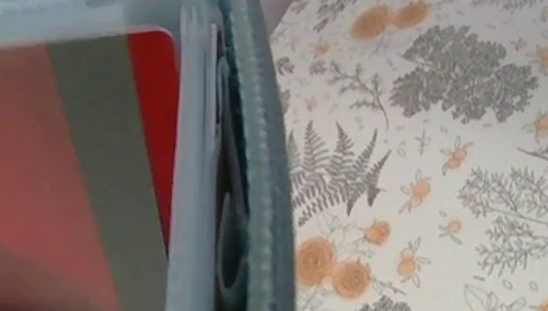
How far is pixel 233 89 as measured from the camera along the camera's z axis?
0.274 feet

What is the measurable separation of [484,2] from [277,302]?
0.54 m

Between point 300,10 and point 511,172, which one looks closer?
point 511,172

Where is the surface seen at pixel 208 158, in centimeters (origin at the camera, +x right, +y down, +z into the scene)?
(-0.8, 0.0, 7.7)

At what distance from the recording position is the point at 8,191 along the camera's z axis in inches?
4.13

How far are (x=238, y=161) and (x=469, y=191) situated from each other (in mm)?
416

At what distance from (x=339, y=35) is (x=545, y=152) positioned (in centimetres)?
25.0

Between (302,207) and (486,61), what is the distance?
182 millimetres

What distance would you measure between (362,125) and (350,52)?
0.09 metres

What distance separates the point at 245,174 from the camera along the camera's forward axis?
0.08 meters

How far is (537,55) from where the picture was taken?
1.640 feet

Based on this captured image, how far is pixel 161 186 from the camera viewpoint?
0.11 metres

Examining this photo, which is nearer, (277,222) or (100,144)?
(277,222)

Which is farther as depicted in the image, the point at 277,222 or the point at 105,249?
the point at 105,249

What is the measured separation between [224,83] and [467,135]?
0.44 metres

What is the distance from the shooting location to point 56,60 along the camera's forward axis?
91mm

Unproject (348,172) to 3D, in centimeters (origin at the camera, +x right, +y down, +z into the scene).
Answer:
(5.9, 1.4, 54.4)

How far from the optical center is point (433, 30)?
57.7 centimetres

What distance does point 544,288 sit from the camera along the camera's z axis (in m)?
0.41

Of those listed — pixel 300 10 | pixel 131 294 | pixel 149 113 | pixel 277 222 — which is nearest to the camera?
pixel 277 222

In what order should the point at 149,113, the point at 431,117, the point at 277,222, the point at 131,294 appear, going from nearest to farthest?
the point at 277,222 → the point at 149,113 → the point at 131,294 → the point at 431,117

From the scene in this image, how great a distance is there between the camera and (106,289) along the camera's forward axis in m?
0.12

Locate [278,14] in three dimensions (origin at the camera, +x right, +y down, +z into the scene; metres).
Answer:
(0.004, -0.160, 0.769)
